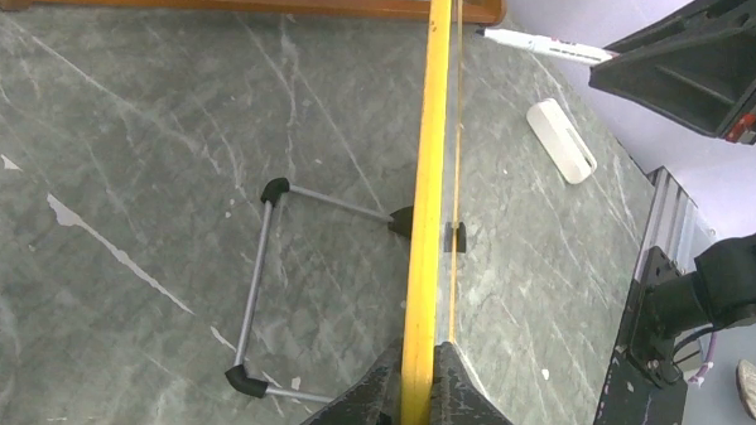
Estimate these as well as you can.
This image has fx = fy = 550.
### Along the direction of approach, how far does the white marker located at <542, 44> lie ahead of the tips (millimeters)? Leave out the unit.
223

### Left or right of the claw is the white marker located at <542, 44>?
right

